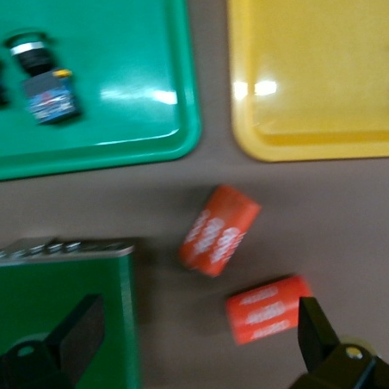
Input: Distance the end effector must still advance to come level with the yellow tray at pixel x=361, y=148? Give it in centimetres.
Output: 16.6 centimetres.
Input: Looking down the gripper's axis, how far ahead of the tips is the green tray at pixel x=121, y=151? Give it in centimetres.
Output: 15.8 centimetres.
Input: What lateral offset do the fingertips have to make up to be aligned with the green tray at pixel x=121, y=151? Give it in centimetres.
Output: Left 8.6 centimetres.
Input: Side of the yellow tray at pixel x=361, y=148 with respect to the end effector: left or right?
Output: Right.
